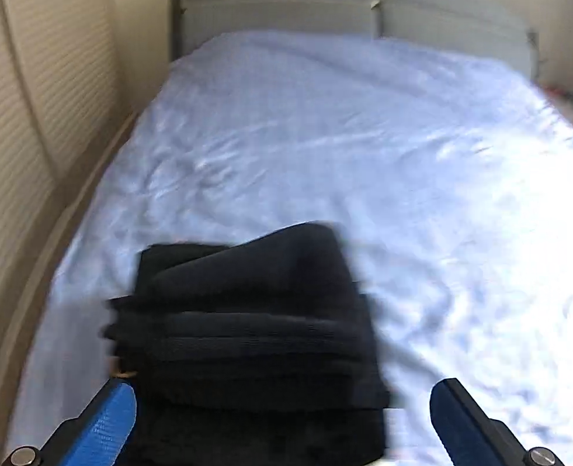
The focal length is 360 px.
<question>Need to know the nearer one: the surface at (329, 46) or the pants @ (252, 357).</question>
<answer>Looks like the pants @ (252, 357).</answer>
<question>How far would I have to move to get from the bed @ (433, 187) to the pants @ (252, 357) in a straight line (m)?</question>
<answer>About 0.588m, straight-line.</answer>
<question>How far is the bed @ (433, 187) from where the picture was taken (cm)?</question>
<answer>About 72.5cm.</answer>
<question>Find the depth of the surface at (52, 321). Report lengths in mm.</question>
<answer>I'd say 500mm.</answer>
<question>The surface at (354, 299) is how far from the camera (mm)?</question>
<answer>It's roughly 320mm from the lens.</answer>
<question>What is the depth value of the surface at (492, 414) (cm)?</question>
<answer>Depth: 39.0cm.</answer>
